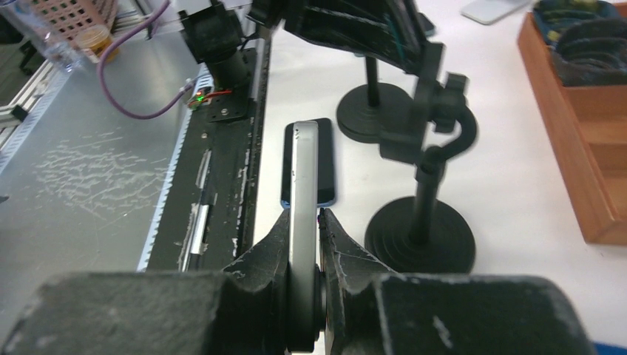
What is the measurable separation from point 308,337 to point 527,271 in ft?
1.012

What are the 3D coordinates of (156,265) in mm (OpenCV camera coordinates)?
(-190, 106, 388)

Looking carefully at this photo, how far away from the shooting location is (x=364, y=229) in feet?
1.200

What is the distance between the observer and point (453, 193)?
0.371m

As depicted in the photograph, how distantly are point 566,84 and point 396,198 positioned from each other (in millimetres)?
238

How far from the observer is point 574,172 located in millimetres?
334

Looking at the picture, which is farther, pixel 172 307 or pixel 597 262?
pixel 597 262

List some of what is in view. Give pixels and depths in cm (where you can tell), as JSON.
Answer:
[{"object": "stand", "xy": [432, 140]}, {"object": "phone", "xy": [326, 164], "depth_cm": 42.3}]

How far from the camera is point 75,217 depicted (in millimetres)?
462

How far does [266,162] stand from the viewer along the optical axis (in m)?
0.457

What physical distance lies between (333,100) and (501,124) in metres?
0.238

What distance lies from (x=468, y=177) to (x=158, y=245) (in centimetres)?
39.1

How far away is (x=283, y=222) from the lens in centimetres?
12.0

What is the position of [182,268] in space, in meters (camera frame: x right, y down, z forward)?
(-0.154, 0.106, 0.378)

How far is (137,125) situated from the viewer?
0.565m

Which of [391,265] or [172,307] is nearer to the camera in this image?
[172,307]

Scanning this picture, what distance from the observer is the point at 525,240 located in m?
0.324

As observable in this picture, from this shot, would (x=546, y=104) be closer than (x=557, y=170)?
No
